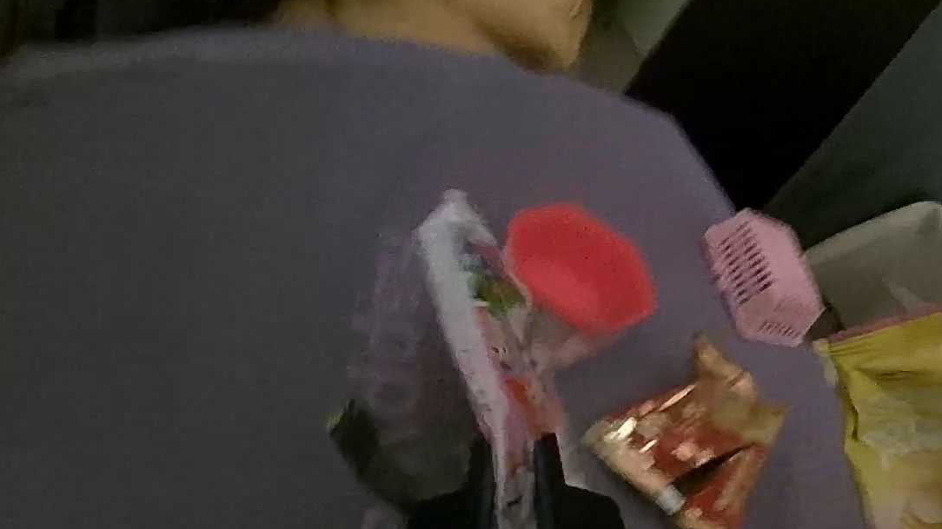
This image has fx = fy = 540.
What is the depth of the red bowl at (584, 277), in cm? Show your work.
Physical size ≈ 7.0 cm
Opposite edges: (509, 224), (648, 316)
Size in the image = √((648 − 509)² + (316 − 224)²) = 167 px
Distance from the camera = focal length × physical size ÷ size in the image = 540 × 7.0 ÷ 167 = 22.6 cm
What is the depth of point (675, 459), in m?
0.20
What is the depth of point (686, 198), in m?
0.37
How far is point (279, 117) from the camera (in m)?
0.25
